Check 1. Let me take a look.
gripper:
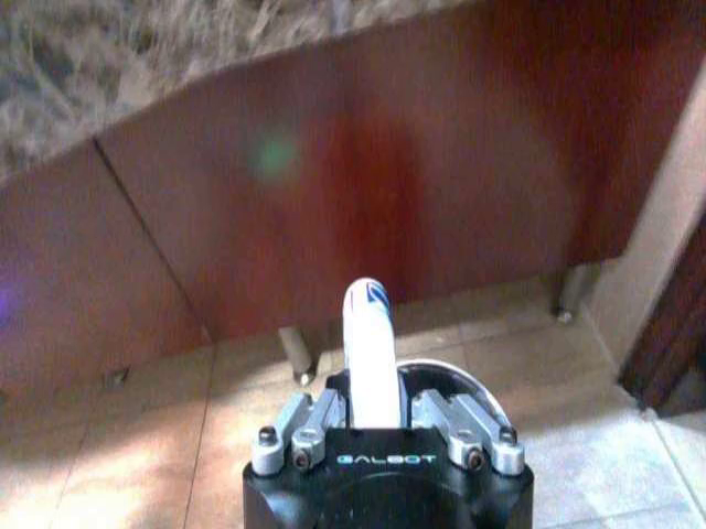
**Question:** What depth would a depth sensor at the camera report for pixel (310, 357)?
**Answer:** Maybe 814 millimeters.

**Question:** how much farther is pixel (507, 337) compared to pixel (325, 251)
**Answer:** That's about 236 millimeters.

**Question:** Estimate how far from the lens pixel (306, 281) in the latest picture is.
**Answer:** It's roughly 605 millimeters from the lens.

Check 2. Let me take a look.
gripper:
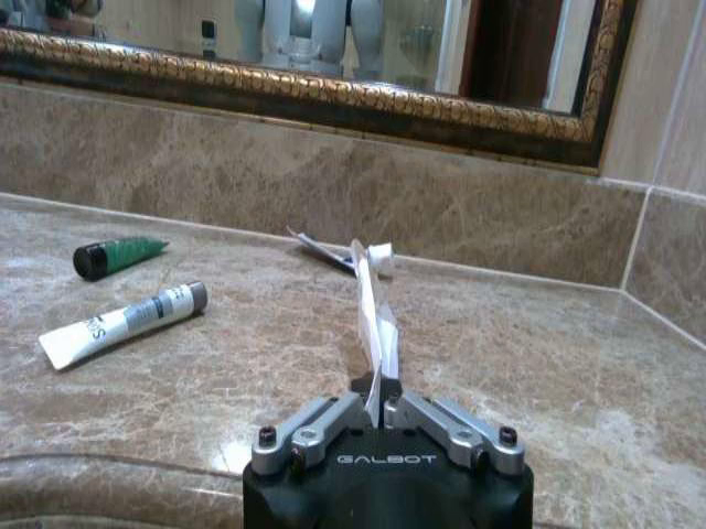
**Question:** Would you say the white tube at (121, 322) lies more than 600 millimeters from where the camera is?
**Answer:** No.

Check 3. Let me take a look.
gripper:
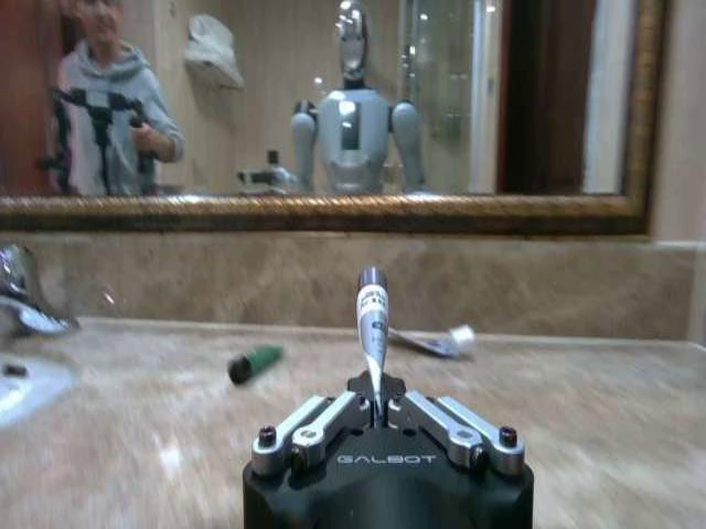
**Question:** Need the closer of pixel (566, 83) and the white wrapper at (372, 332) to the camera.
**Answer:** Pretty sure it's the white wrapper at (372, 332).

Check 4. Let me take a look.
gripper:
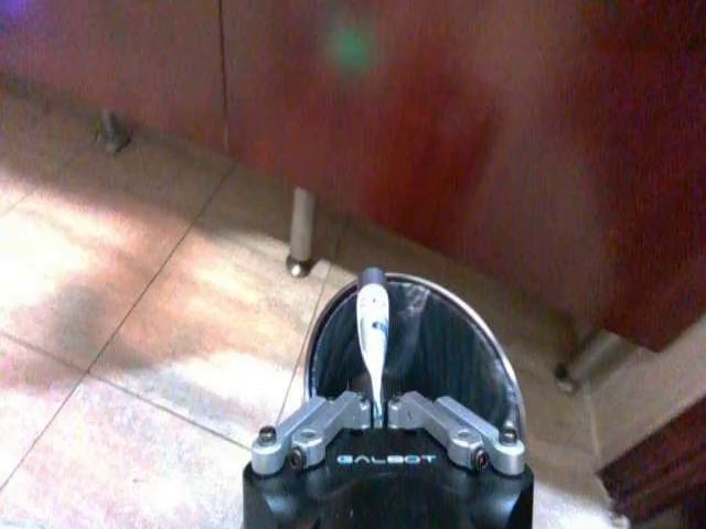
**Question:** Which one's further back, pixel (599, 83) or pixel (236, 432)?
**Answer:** My answer is pixel (236, 432).

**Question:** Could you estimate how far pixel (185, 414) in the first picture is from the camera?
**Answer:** 833 millimeters or so.

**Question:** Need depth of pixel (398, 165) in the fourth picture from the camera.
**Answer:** About 532 millimeters from the camera.

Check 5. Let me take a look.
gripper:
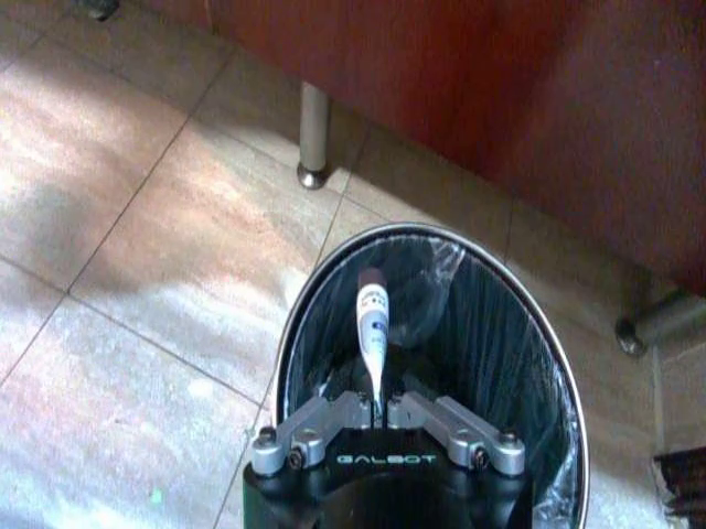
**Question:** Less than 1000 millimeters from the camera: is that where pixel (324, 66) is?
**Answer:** Yes.

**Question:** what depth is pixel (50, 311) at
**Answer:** That's 491 millimeters.

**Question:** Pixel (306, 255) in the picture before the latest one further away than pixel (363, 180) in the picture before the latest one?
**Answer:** Yes.

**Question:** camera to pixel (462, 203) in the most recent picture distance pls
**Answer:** I'd say 681 millimeters.

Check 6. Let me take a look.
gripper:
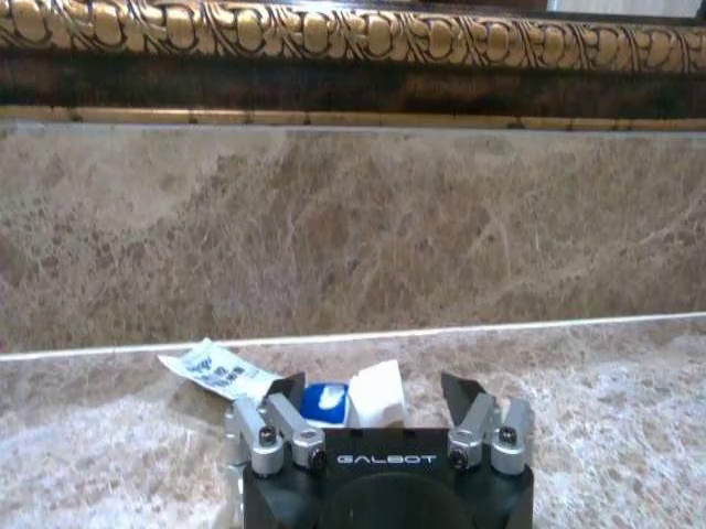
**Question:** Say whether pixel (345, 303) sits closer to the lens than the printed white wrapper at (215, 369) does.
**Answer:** No.

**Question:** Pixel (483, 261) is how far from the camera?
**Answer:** 287 millimeters or so.

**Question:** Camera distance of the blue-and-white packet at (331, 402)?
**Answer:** It's 214 millimeters away.

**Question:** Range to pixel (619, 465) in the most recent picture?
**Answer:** 199 millimeters or so.

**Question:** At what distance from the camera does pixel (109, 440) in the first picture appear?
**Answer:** Roughly 829 millimeters from the viewpoint.

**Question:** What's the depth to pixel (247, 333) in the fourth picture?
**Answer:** I'd say 664 millimeters.

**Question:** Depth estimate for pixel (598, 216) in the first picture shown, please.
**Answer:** That's 585 millimeters.

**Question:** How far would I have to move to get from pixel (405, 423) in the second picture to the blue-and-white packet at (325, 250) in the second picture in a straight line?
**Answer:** Straight line: 326 millimeters.

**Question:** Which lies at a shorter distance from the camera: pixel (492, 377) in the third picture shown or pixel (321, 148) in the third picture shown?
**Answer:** Pixel (492, 377) in the third picture shown is nearer.

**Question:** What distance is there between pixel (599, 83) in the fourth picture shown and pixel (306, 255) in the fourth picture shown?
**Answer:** About 524 millimeters apart.

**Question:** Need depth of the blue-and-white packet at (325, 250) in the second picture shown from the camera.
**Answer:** Roughly 481 millimeters.

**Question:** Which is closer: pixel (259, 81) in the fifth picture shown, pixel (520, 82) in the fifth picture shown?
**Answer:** Pixel (520, 82) in the fifth picture shown is nearer.

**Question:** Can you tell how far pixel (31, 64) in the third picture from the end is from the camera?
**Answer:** About 601 millimeters.

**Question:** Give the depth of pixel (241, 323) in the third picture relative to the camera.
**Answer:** 656 millimeters or so.

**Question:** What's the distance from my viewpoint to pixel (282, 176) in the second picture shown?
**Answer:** I'd say 524 millimeters.

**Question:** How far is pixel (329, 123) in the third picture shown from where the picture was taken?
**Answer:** Roughly 1322 millimeters from the viewpoint.

